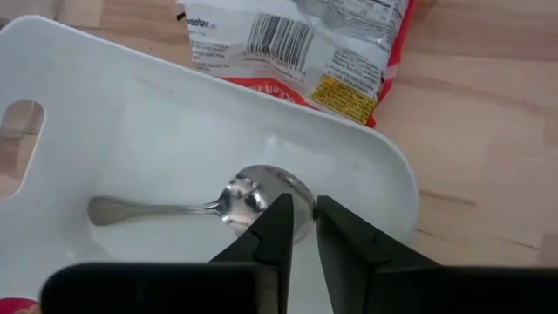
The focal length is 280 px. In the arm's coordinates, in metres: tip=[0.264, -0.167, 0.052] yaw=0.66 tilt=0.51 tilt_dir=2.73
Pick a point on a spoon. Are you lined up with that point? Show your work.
Spoon: at (262, 181)
Where the gripper would land: (324, 198)
Offset right in the picture: about -0.032 m
Offset up in the picture: about 0.010 m
Picture right, in the arm's axes = (cos(yaw), sin(yaw)) = (cos(0.66), sin(0.66)) = (0.790, 0.613)
Picture up, in the arm's axes = (-sin(yaw), cos(yaw)) = (-0.613, 0.790)
Move = offset right * picture right + offset up * picture up = -0.032 * (0.790, 0.613) + 0.010 * (-0.613, 0.790) = (-0.031, -0.012) m
New position = tip + move = (0.264, -0.167) + (-0.031, -0.012) = (0.233, -0.179) m
Length of the move = sqrt((-0.031)^2 + (-0.012)^2) = 0.033 m
Lined up (within 0.02 m)? 0.033 >= 0.02, so no
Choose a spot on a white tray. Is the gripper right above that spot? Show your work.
White tray: at (153, 130)
Where the gripper would land: (324, 198)
Offset right in the picture: about -0.116 m
Offset up in the picture: about 0.045 m
Picture right, in the arm's axes = (cos(yaw), sin(yaw)) = (cos(0.66), sin(0.66)) = (0.790, 0.613)
Picture up, in the arm's axes = (-sin(yaw), cos(yaw)) = (-0.613, 0.790)
Move = offset right * picture right + offset up * picture up = -0.116 * (0.790, 0.613) + 0.045 * (-0.613, 0.790) = (-0.119, -0.036) m
New position = tip + move = (0.264, -0.167) + (-0.119, -0.036) = (0.145, -0.203) m
Length of the move = sqrt((-0.119)^2 + (-0.036)^2) = 0.124 m
Lined up (within 0.02 m)? 0.124 >= 0.02, so no
